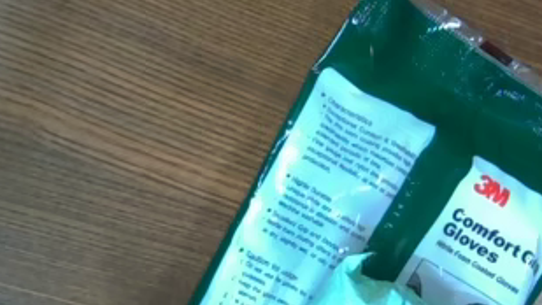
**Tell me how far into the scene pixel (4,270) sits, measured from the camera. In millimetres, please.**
212 mm

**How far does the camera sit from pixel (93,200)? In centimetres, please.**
21.9 cm

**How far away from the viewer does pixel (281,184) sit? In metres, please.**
0.222 m

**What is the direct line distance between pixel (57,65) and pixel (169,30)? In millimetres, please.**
46 mm

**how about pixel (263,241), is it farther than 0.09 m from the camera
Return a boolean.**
True

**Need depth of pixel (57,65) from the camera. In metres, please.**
0.213 m

